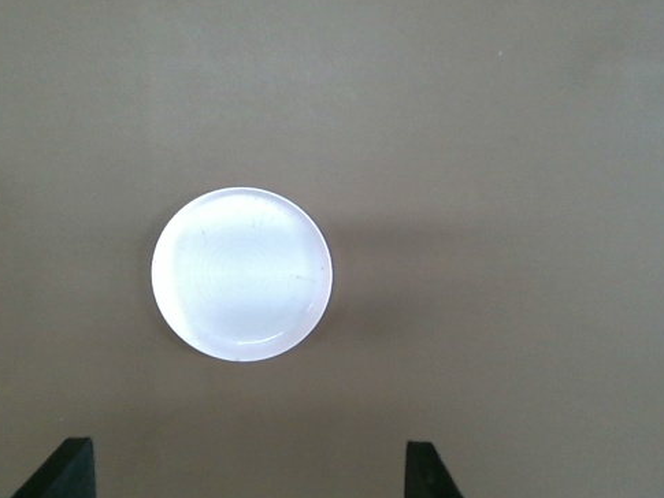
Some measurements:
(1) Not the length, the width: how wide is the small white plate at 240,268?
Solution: My estimate is 18.5 cm.
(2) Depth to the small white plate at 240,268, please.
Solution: Its depth is about 55.9 cm.
